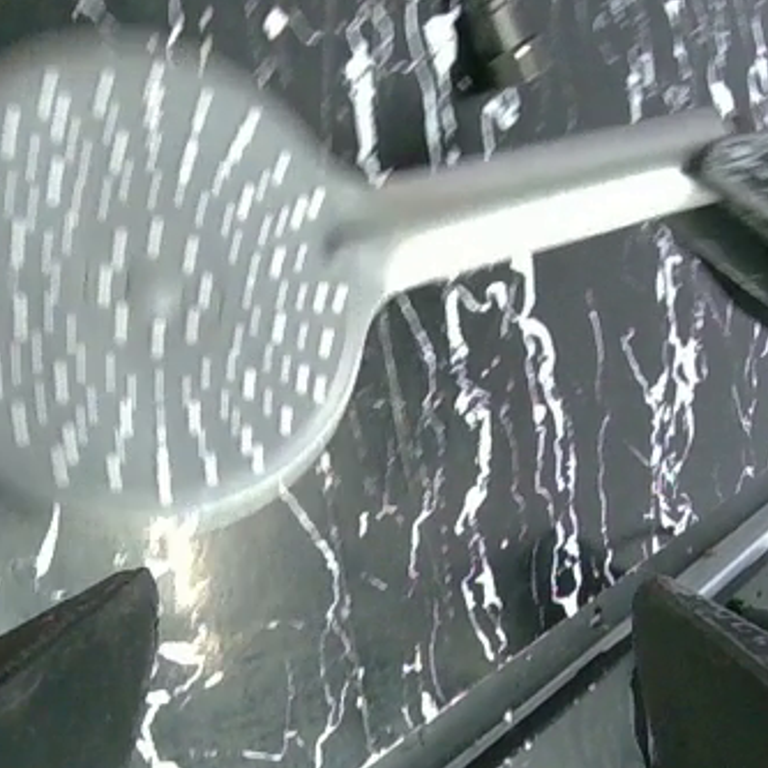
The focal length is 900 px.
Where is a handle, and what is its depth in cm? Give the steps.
Location: (462, 217)
Edges: (522, 149), (549, 247)
Span in pixels = √((549 − 522)² + (247 − 149)²) = 102 px
Physical span ≈ 2.9 cm
Distance = focal length × physical span ÷ span in pixels = 900 × 2.9 ÷ 102 = 25.6 cm
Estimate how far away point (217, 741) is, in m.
0.284
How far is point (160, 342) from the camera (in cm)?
21.5
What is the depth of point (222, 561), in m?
0.279
